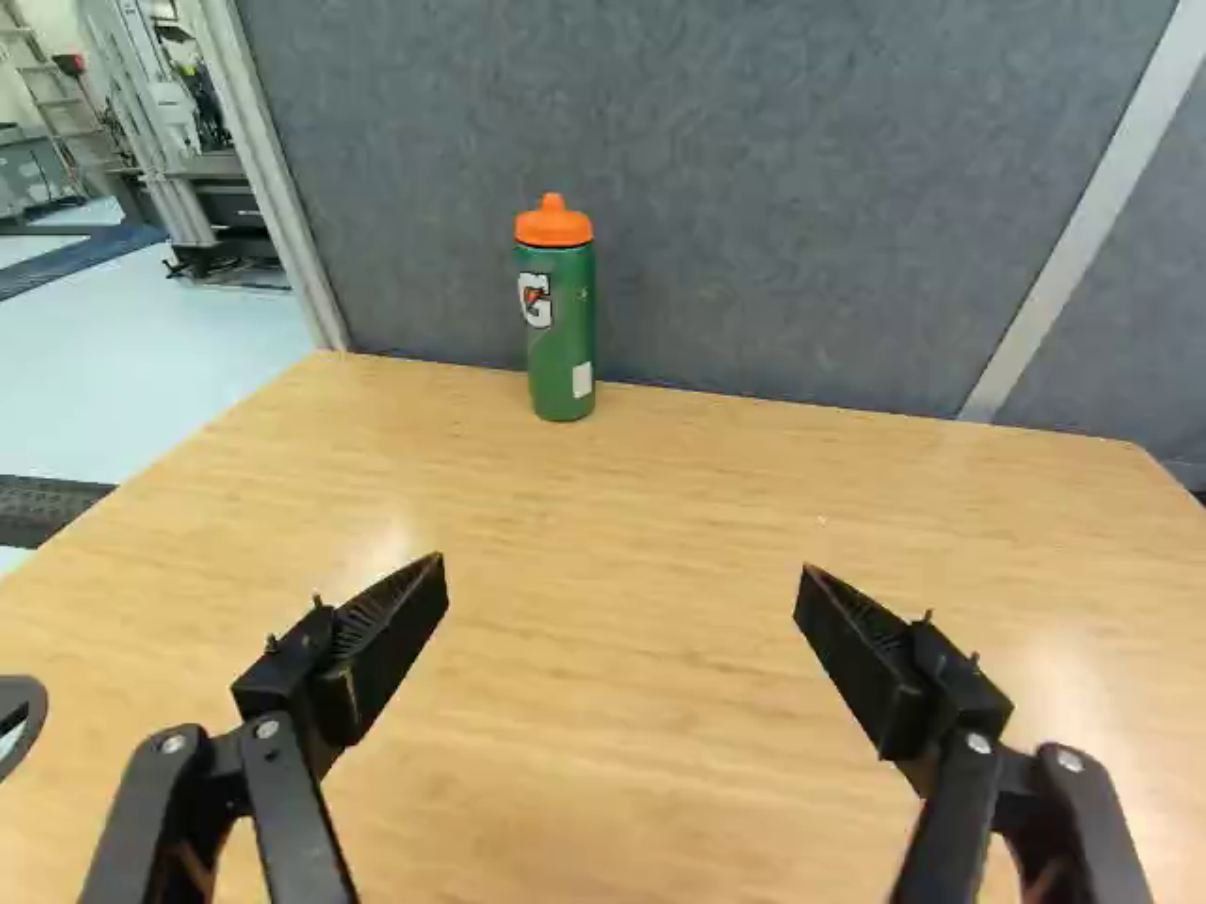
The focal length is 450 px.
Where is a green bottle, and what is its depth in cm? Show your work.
Location: (554, 249)
Opposite edges: (551, 192), (562, 420)
Apparent size = sqrt((562 - 551)^2 + (420 - 192)^2) = 228 px
Actual size ≈ 21.6 cm
Distance = focal length * actual size / apparent size = 450 * 21.6 / 228 = 42.6 cm
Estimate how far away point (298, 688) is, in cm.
10.6
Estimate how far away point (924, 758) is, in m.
0.109
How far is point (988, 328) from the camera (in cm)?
48.9
